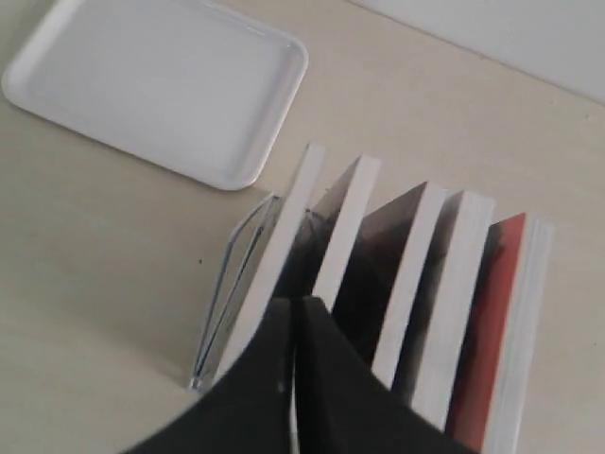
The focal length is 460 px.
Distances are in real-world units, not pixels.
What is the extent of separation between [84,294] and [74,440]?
0.377 feet

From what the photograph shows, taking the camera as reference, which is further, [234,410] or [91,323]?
[91,323]

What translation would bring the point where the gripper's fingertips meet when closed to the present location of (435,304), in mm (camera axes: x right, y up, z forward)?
(67, -15, 112)

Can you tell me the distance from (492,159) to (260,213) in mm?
260

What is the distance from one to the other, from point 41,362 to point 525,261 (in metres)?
0.37

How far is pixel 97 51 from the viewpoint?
47.9cm

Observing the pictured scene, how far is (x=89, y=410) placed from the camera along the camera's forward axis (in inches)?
15.04

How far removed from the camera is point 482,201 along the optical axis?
0.25 metres

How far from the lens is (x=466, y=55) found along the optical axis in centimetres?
54.6

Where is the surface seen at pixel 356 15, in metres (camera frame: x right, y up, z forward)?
(0.065, 0.223, 0.542)

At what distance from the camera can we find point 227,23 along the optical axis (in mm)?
513

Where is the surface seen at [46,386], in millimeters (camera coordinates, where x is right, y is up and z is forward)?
(-206, -144, 382)

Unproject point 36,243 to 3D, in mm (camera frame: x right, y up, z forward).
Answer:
(-232, -31, 413)

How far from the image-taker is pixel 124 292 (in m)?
0.41

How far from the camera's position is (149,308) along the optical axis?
0.41 metres

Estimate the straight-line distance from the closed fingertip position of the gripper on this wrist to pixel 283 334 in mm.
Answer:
26

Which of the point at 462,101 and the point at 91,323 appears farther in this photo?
the point at 462,101

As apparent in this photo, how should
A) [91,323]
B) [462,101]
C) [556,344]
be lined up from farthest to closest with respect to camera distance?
1. [462,101]
2. [556,344]
3. [91,323]

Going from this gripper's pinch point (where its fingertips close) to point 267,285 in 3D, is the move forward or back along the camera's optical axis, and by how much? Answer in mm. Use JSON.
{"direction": "forward", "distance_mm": 106}

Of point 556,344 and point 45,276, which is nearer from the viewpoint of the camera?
point 45,276

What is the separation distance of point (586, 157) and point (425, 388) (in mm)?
426

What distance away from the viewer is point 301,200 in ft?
0.80

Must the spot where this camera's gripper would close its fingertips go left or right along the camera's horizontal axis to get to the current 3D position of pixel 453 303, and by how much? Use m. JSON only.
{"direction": "right", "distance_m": 0.076}

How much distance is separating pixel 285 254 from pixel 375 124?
0.30 metres

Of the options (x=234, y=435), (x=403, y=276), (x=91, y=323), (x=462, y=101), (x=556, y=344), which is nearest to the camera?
(x=234, y=435)

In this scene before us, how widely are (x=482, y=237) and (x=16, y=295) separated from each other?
1.226 ft

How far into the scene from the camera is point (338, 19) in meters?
0.54
